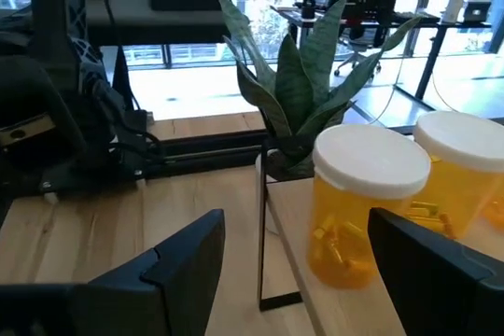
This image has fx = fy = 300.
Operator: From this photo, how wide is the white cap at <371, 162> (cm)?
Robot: Around 4.4 cm across.
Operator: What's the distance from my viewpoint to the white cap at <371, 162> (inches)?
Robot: Close to 4.5 in.
